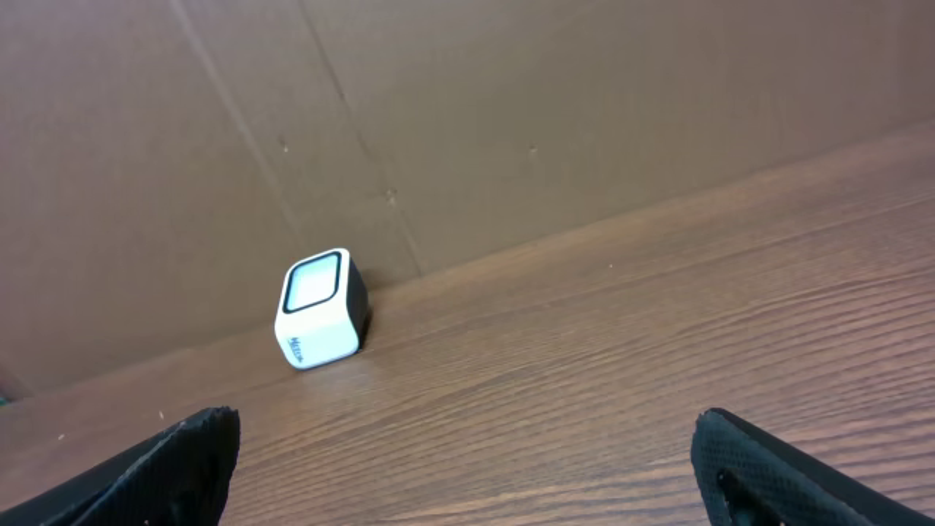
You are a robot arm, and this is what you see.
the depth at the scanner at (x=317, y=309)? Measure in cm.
about 52.6 cm

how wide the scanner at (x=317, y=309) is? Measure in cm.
about 11.5 cm

